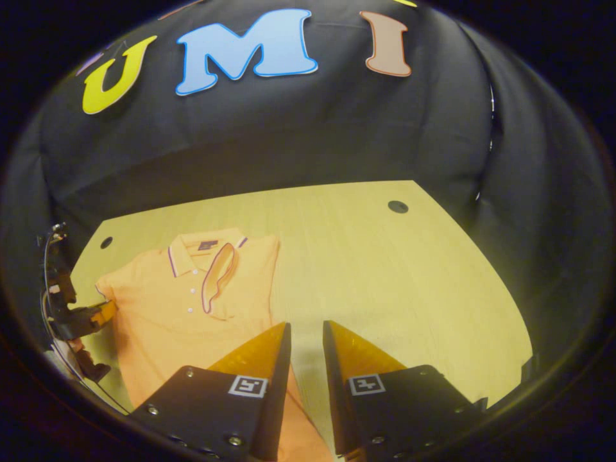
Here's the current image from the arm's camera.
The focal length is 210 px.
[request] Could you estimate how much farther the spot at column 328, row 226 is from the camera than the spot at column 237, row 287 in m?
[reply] 0.128 m.
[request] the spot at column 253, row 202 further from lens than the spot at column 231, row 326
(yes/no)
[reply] Yes.
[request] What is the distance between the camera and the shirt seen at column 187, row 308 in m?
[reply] 0.287 m.
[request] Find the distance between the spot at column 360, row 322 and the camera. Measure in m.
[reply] 0.277 m.
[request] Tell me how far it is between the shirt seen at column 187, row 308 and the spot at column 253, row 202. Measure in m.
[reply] 0.356 m.
